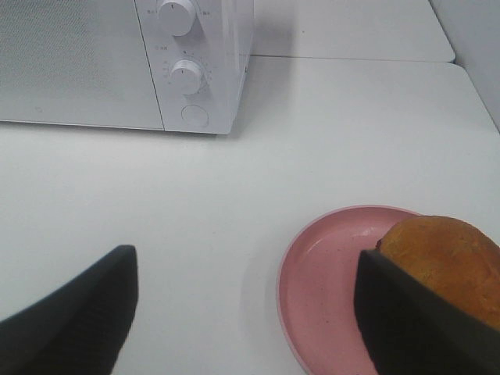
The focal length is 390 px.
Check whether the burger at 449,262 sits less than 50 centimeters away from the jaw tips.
Yes

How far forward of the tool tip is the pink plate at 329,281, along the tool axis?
~21.7 centimeters

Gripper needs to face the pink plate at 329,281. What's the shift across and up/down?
Right 8.2 centimeters, down 16.3 centimeters

